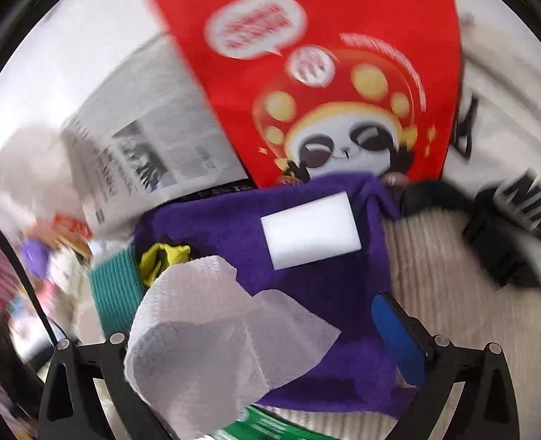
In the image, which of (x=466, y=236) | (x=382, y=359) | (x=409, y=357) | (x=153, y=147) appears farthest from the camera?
(x=153, y=147)

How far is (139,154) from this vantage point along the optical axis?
0.245 meters

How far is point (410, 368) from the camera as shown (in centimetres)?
5.9

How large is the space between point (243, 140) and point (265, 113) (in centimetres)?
4.2

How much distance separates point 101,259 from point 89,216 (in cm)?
17.6

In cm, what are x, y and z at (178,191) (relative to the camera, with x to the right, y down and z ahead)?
(-12.7, -4.0, 28.6)

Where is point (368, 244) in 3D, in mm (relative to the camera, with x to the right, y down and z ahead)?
(85, 21, 180)

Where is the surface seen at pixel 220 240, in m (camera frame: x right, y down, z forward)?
(-0.062, 0.025, 0.272)

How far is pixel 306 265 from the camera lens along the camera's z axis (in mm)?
214

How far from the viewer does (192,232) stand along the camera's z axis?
11.62 inches

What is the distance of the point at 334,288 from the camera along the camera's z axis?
0.190 metres

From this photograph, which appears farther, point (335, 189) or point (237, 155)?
point (237, 155)

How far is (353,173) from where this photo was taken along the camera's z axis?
0.680 ft

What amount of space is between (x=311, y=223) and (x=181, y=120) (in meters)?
0.169

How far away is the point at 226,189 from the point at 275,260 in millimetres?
129

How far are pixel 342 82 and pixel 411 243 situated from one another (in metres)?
0.164

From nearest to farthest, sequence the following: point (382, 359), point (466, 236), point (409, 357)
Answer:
point (409, 357) < point (382, 359) < point (466, 236)

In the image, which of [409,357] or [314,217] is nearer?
[409,357]

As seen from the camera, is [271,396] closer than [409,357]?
No

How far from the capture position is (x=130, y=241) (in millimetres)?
365

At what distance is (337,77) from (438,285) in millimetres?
204

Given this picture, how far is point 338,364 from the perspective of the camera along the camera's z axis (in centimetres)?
15.0

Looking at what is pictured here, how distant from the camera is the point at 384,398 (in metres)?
0.098
